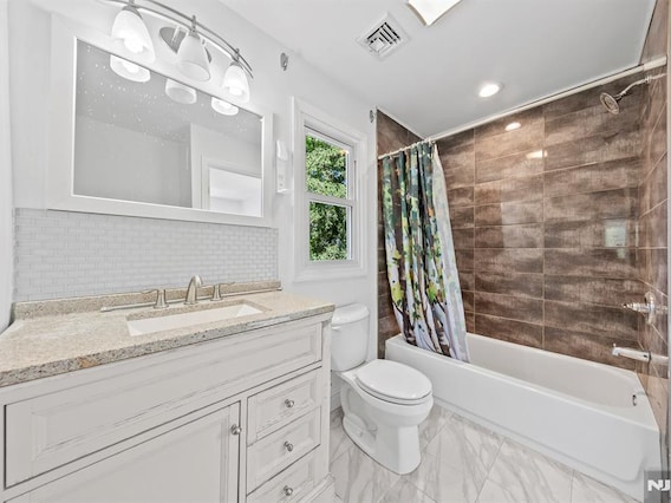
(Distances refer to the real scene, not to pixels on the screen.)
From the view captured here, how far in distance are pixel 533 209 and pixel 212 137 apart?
2.31 m

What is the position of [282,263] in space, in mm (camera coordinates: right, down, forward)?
(-306, 73, 1517)

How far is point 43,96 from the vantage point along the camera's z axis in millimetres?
899

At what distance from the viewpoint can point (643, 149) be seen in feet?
4.97

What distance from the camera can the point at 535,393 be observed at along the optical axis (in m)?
1.39

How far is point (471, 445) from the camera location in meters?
1.45

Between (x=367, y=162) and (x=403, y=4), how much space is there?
0.92m

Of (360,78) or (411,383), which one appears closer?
(411,383)

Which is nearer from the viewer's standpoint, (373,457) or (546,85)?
(373,457)

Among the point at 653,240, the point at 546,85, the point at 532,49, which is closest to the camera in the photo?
the point at 653,240

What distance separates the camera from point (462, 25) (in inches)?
52.6

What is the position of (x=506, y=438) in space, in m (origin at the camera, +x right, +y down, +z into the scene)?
(1.02, 1.11, 1.50)

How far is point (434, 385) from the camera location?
5.88 feet

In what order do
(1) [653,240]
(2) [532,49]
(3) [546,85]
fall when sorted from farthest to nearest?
1. (3) [546,85]
2. (2) [532,49]
3. (1) [653,240]

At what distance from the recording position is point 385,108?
2105 millimetres

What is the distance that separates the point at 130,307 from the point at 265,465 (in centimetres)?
78

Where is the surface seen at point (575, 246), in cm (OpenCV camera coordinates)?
(174, -4, 180)

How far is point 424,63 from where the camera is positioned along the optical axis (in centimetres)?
162

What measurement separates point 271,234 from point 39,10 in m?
1.12

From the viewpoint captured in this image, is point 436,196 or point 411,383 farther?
point 436,196

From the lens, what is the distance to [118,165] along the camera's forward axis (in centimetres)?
104

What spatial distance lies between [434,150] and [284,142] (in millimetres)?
1053

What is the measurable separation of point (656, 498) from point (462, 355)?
36.2 inches
